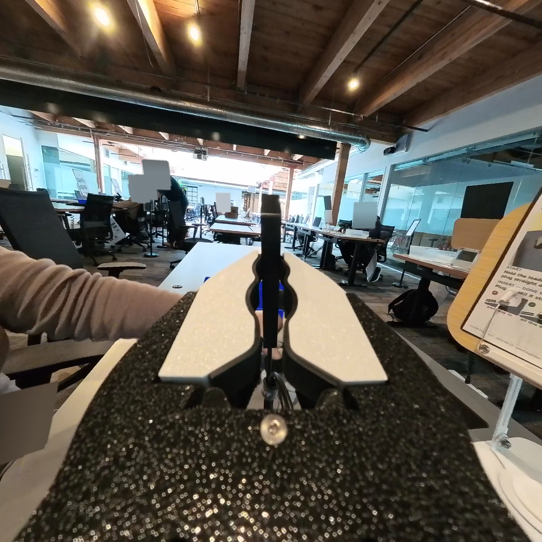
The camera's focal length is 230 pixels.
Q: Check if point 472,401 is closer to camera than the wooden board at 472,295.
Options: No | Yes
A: No
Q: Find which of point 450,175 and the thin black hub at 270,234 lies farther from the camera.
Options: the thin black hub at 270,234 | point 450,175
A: point 450,175
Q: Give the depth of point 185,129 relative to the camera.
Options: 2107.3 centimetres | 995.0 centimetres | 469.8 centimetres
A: 469.8 centimetres
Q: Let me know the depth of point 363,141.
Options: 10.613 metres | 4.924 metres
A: 4.924 metres
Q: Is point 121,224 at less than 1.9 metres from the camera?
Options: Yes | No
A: No
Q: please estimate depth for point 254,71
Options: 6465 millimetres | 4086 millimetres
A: 4086 millimetres
